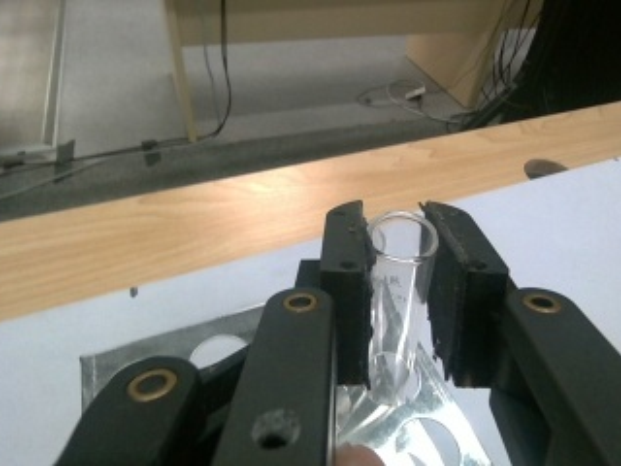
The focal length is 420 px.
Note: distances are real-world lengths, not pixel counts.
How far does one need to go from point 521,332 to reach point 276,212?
261 millimetres

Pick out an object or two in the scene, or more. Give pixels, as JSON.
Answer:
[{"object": "clear glass test tube", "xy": [396, 282]}]

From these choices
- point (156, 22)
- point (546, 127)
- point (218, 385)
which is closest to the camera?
point (218, 385)

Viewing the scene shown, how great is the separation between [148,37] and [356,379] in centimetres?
243.6

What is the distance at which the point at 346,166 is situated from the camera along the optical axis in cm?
36.3

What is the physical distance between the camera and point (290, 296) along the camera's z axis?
3.05 inches

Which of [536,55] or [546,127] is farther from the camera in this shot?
[536,55]

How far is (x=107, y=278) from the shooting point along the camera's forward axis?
271mm

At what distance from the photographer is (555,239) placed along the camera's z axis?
0.278m

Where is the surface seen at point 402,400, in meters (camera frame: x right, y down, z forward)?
(0.023, 0.041, 0.102)

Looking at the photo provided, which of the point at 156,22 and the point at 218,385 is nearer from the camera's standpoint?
the point at 218,385

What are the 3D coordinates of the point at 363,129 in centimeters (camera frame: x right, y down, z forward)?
(21.2, -40.8, 164.2)

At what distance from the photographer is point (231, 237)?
298 millimetres

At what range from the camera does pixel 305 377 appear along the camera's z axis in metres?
0.058

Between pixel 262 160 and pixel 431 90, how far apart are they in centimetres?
91.8

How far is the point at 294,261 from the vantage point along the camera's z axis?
0.840 ft

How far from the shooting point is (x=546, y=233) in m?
0.282

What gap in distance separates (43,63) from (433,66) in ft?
5.645
